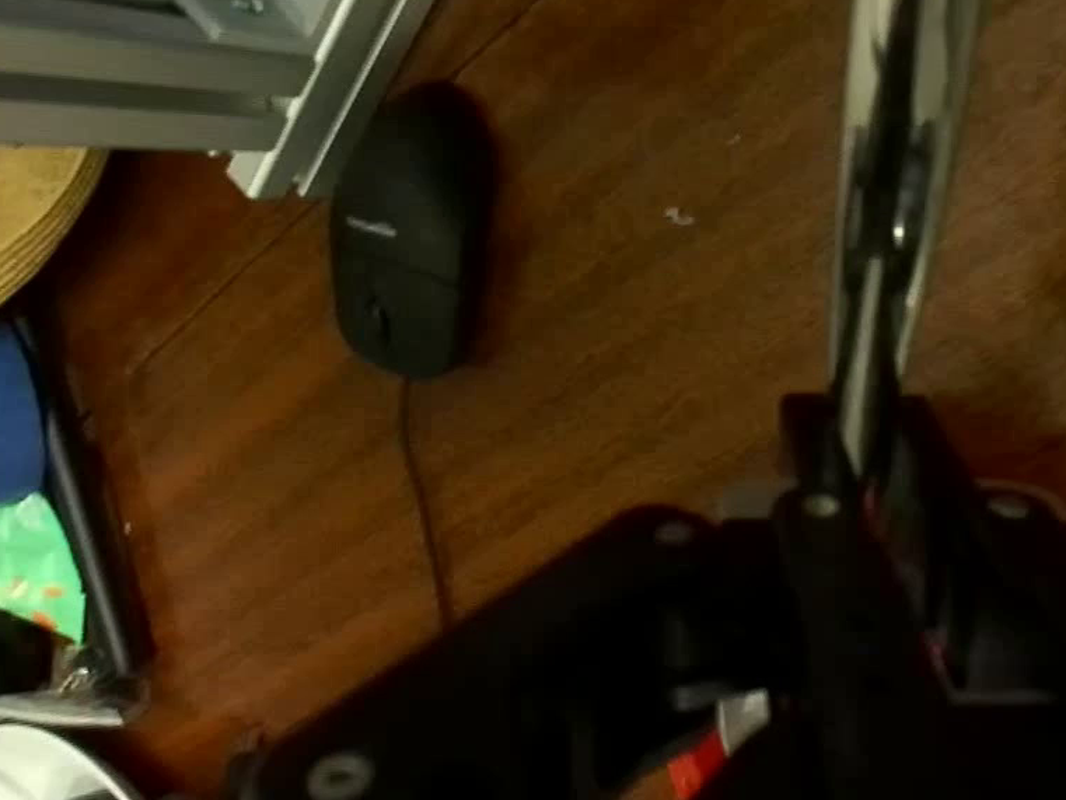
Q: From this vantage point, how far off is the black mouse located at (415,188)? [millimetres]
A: The black mouse located at (415,188) sits 348 mm from the camera.
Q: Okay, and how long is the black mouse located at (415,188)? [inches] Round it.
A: Physically, the black mouse located at (415,188) is about 4 in in length.
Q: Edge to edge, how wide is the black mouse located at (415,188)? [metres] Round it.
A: The black mouse located at (415,188) is approximately 0.05 m in width.
